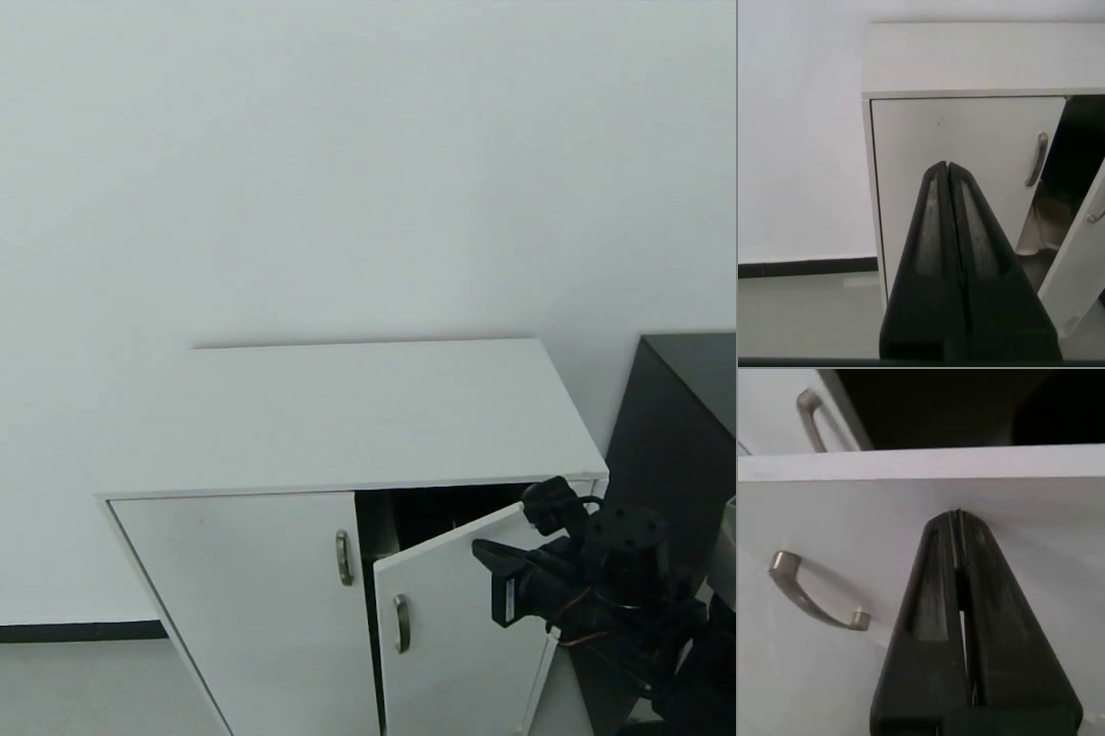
(1) Depth reading at the spot at pixel (1063, 538)?
Solution: 0.15 m
(2) Please tell me the depth of the spot at pixel (1028, 477) as seen from the camera.
Solution: 0.13 m
(3) Is the spot at pixel (976, 485) farther from the camera than the spot at pixel (866, 524), or is it the other way around?
Solution: The spot at pixel (866, 524)
(4) What's the camera's distance to the spot at pixel (1096, 536)?
Solution: 0.15 m
(5) Find the depth of the spot at pixel (1084, 565).
Solution: 0.17 m
(6) dist the spot at pixel (846, 474) to the spot at pixel (1063, 538)?
Solution: 0.09 m
(7) How far off is the spot at pixel (846, 474) from whoever took this picture?
Solution: 0.15 m
(8) I need the actual distance from the spot at pixel (1084, 565) to the spot at pixel (1028, 477), not the on-screen one.
Solution: 0.07 m
